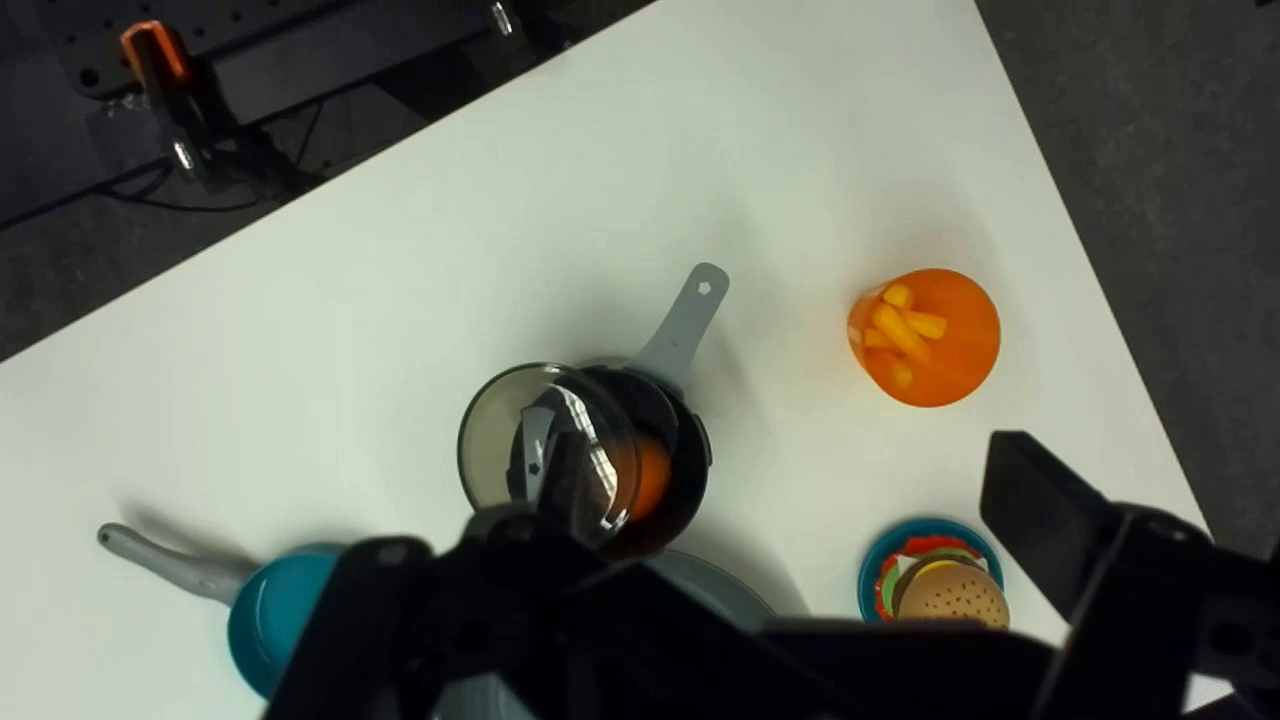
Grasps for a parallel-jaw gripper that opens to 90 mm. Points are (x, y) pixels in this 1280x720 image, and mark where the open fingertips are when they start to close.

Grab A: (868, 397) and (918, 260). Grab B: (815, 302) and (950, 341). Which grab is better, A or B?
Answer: A

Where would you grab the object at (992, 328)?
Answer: [[890, 404], [932, 263]]

